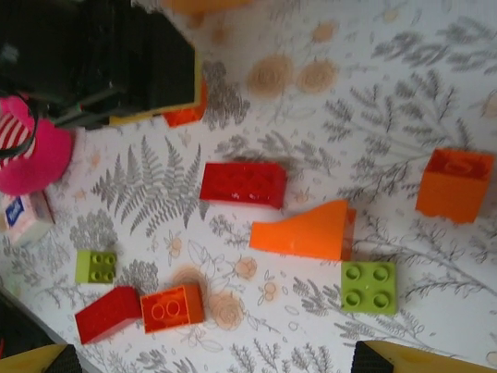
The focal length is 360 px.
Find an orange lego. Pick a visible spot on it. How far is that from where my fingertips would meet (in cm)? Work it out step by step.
Where the fingertips would meet: at (217, 359), depth ≈ 9.3 cm
Orange lego: at (456, 176), depth ≈ 19.8 cm
Forward = object depth - fingertip depth = 19.8 - 9.3 = 10.5 cm
Right of the fingertips ≈ 13.5 cm
Down from the fingertips ≈ -6.1 cm
Straight-line distance = √(forward² + right² + down²) = √(10.5² + 13.5² + (-6.1)²) = 18.2 cm
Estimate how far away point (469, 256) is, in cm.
21.4
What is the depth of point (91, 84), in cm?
18.7
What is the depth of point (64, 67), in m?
0.183
